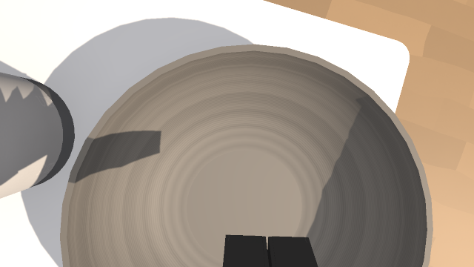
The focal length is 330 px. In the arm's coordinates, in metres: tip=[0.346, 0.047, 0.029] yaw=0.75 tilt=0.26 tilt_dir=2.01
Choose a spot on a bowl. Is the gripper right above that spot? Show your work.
Bowl: pixel (246, 167)
Spot straight below the gripper: (245, 198)
Gap right in the picture ~ 0.000 m
Gap up in the picture ~ 0.019 m
Picture right, in the arm's axes = (cos(yaw), sin(yaw)) = (cos(0.75), sin(0.75)) = (0.732, 0.682)
Picture up, in the arm's axes = (-sin(yaw), cos(yaw)) = (-0.682, 0.732)
Move = gap right * picture right + gap up * picture up = 0.000 * (0.732, 0.682) + 0.019 * (-0.682, 0.732) = (-0.013, 0.014) m
Goal = tip + move = (0.346, 0.047) + (-0.013, 0.014) = (0.333, 0.061) m
Distance to move = sqrt((-0.013)**2 + 0.014**2) = 0.019 m
Lined up (within 0.02 m)? 0.019 < 0.02, so yes
